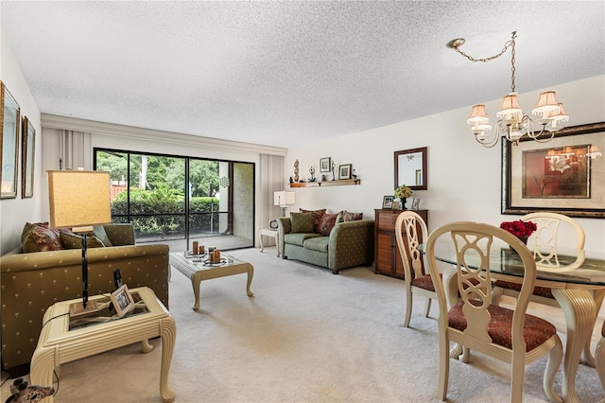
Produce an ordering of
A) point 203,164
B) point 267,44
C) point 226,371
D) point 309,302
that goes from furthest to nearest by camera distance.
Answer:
point 203,164 → point 309,302 → point 267,44 → point 226,371

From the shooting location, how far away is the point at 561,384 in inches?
69.6

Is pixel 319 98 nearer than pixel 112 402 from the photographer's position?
No

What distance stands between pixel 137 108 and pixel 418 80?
3.60m

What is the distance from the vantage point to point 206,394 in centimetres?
172

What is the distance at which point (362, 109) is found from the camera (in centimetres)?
396

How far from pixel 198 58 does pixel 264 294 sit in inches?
103

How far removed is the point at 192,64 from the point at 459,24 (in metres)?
2.22

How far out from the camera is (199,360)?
207cm

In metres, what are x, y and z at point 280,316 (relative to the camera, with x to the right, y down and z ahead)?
(-0.22, 1.14, 2.85)

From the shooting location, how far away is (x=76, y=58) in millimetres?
2541

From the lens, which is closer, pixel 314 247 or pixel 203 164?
pixel 314 247

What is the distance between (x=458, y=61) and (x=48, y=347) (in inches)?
136

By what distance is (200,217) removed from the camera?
20.1ft

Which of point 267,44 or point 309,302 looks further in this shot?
point 309,302

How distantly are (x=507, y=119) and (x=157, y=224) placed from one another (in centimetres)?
571

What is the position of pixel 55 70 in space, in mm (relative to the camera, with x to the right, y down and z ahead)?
(-2390, -1266, 2781)

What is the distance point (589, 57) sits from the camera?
98.2 inches

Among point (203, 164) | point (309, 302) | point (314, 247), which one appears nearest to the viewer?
point (309, 302)

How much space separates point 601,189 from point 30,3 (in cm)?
494

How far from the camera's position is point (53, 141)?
4414 mm

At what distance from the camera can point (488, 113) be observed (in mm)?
3678

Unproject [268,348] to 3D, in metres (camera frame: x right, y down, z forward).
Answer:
(-0.26, 1.14, 2.24)
